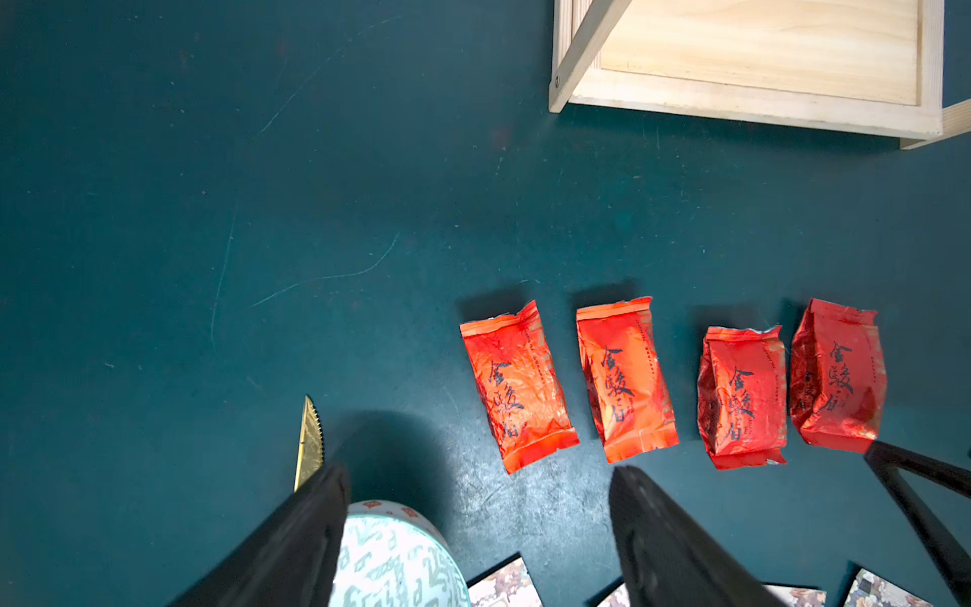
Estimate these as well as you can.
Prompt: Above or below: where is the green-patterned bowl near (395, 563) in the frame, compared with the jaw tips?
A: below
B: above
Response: A

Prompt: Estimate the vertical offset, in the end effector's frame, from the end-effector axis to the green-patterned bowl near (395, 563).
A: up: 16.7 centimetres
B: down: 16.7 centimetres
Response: B

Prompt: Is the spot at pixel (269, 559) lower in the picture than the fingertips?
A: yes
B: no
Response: A

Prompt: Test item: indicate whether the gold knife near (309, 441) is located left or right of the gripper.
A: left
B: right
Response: A

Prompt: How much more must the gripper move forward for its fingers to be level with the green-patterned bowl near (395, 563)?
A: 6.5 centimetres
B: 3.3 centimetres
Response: A

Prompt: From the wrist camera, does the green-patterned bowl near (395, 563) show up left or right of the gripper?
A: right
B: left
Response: B

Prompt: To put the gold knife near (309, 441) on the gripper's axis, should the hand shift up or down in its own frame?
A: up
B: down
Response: B

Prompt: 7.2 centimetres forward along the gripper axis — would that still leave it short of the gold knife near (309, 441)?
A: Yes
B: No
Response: A

